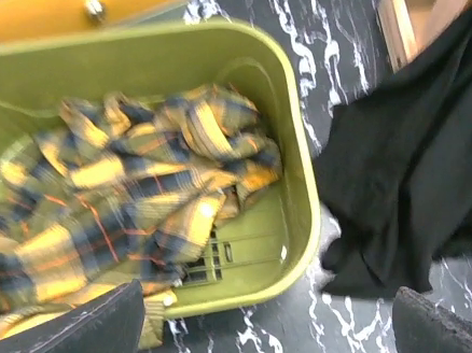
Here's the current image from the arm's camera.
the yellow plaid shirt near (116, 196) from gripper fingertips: 0.373m
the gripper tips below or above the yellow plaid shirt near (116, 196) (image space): below
